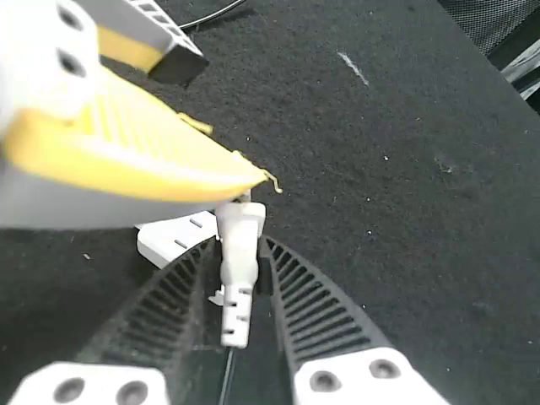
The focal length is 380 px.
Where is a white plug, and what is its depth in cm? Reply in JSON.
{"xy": [240, 219], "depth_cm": 11.3}
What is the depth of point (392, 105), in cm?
29.6
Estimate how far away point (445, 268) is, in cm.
24.0
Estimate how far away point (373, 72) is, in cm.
30.5
